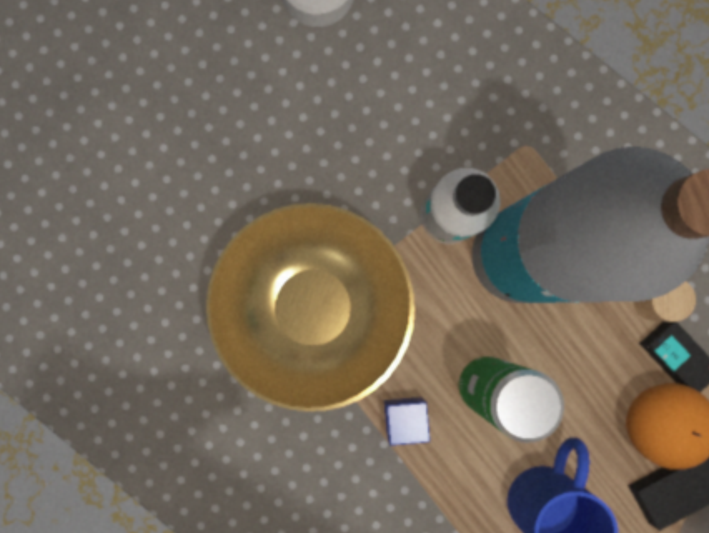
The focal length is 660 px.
I want to know how far the block at column 688, row 487 is from the camera. -> It's roughly 58.7 centimetres from the lens.
Give me the depth of the box at column 681, row 355. -> Estimated at 59.3 centimetres.
What's nearer the camera in this picture, the point at column 290, row 402 or the point at column 648, row 179? -> The point at column 648, row 179 is closest.
Please tell me the depth of the cylinder at column 668, row 305 as seen from the camera. -> Roughly 58.1 centimetres.
farther from camera: the point at column 483, row 397 or the point at column 258, row 273? -> The point at column 258, row 273, I'd say.
Need depth of the point at column 451, row 397 from the camera. -> The point at column 451, row 397 sits about 60.8 centimetres away.
